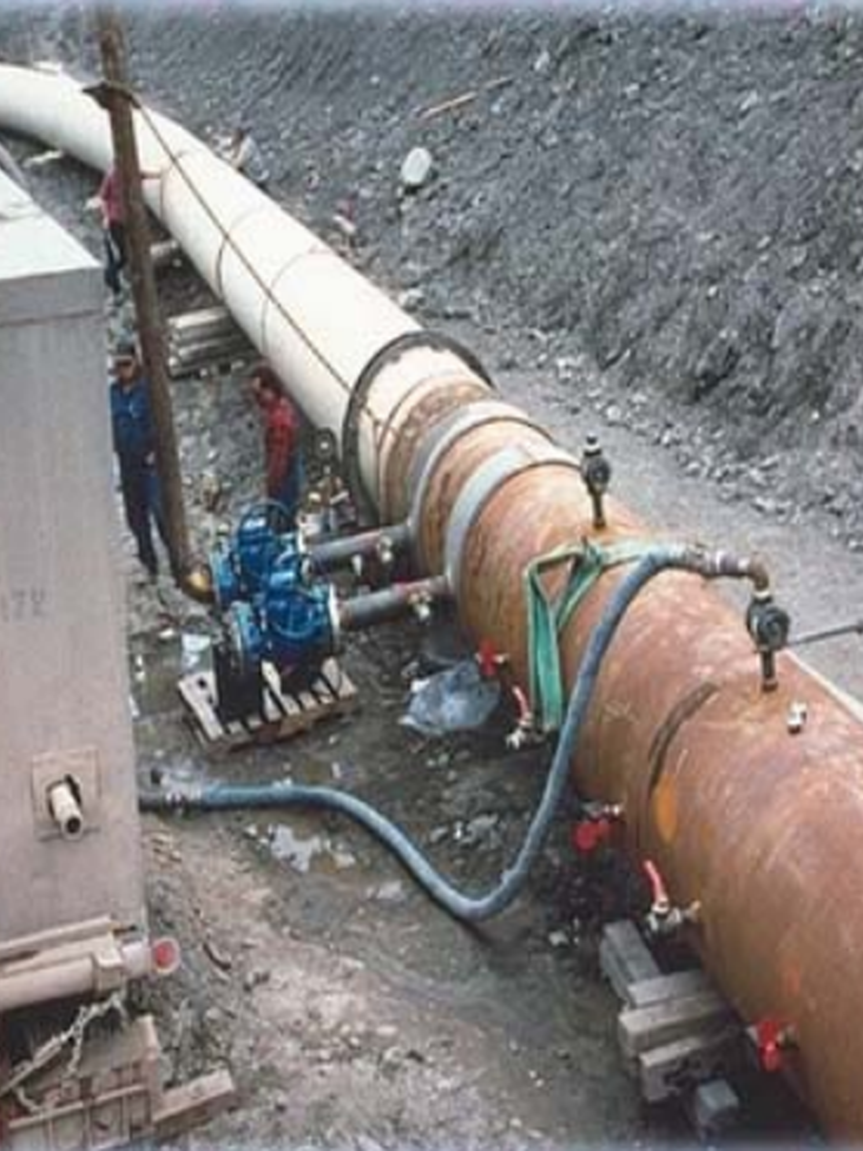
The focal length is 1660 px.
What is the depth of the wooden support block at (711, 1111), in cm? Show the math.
Opposite edges: (713, 1079), (713, 1137)
Actual size ≈ 21.2 cm
Size in the image = 1137 - 1079 = 58 px
Distance from the camera = focal length * actual size / size in the image = 1660 * 21.2 / 58 = 606.8 cm
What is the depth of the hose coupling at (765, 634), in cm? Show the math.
Opposite edges: (751, 596), (776, 685)
Actual size ≈ 33.1 cm
Size in the image = sqrt((776 - 751)^2 + (685 - 596)^2) = 92 px
Distance from the camera = focal length * actual size / size in the image = 1660 * 33.1 / 92 = 597.2 cm
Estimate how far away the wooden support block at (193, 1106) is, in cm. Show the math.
Opposite edges: (151, 1120), (236, 1086)
Actual size ≈ 35.8 cm
Size in the image = sqrt((236 - 151)^2 + (1120 - 1086)^2) = 92 px
Distance from the camera = focal length * actual size / size in the image = 1660 * 35.8 / 92 = 646.0 cm
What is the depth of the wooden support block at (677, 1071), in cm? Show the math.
Opposite edges: (632, 1068), (735, 1034)
Actual size ≈ 40.1 cm
Size in the image = sqrt((735 - 632)^2 + (1068 - 1034)^2) = 108 px
Distance from the camera = focal length * actual size / size in the image = 1660 * 40.1 / 108 = 616.4 cm
